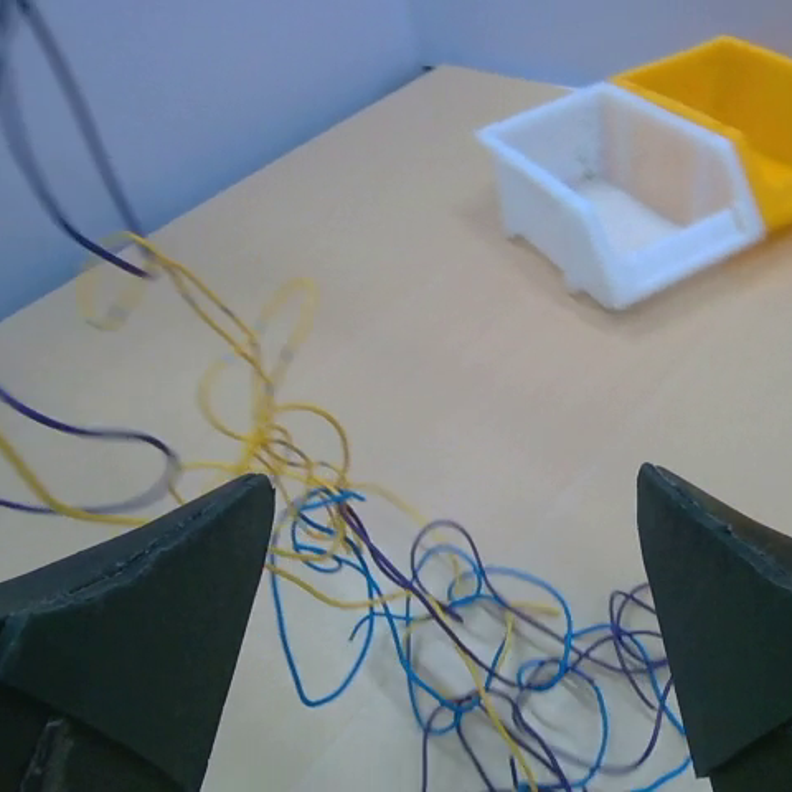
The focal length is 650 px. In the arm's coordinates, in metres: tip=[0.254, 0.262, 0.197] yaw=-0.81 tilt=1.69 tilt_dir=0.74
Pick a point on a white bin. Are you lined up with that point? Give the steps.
White bin: at (631, 197)
Where the gripper would land, going straight down: (537, 753)
Error right in the picture ≈ 0.109 m
Error up in the picture ≈ 0.408 m
Picture right, in the arm's axes = (cos(yaw), sin(yaw)) = (cos(-0.81), sin(-0.81)) = (0.689, -0.724)
Picture up, in the arm's axes = (-sin(yaw), cos(yaw)) = (0.724, 0.689)
Move = error right * picture right + error up * picture up = 0.109 * (0.689, -0.724) + 0.408 * (0.724, 0.689) = (0.370, 0.202) m
Target = tip + move = (0.254, 0.262) + (0.370, 0.202) = (0.624, 0.464) m
Length of the move = sqrt(0.370^2 + 0.202^2) = 0.422 m
Lined up (within 0.02 m)? 0.422 >= 0.02, so no
